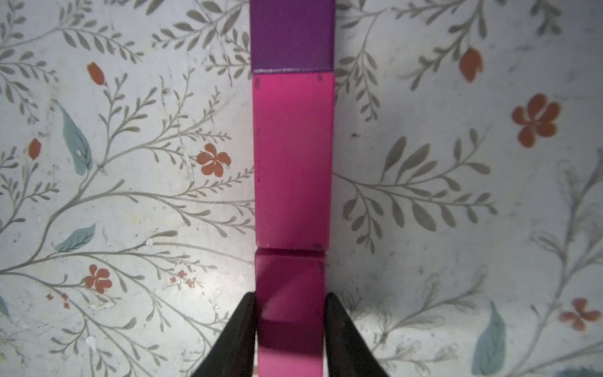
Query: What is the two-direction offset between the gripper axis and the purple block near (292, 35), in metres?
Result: left: 0.001, up: 0.098
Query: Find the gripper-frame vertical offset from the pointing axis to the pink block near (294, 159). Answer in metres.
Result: up: 0.061
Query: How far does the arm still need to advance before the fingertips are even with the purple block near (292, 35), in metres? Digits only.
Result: 0.021
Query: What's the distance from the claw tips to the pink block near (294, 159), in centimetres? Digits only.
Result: 6.2
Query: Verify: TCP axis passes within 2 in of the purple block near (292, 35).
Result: No
